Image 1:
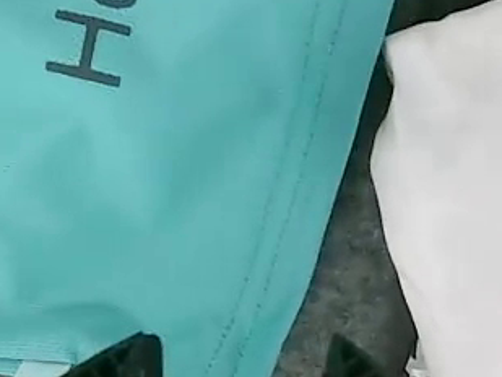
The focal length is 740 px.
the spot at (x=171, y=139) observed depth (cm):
20.3
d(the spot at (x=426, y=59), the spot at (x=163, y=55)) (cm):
6.7
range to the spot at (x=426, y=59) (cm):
18.0
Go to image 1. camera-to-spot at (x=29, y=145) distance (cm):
19.7
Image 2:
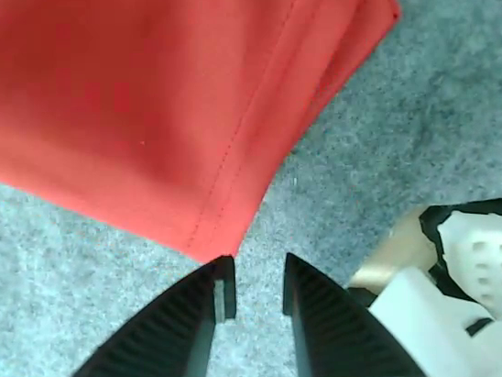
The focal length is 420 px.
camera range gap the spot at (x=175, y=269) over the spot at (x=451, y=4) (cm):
3.0
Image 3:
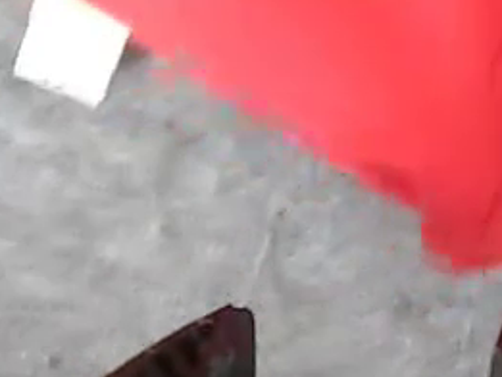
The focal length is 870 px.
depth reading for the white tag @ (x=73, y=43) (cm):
14.8
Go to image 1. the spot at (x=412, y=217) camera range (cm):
18.5
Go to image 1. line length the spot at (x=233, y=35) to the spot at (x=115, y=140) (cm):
4.2
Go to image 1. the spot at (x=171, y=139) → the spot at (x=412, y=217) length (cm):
6.7
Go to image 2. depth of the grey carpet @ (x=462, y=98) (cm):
14.8
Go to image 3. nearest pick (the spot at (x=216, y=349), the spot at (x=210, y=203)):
spot at (x=216, y=349)
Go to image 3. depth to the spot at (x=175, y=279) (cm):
17.4
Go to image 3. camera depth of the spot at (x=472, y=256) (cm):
15.9
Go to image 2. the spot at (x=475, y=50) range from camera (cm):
14.0
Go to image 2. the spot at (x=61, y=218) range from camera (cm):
14.1
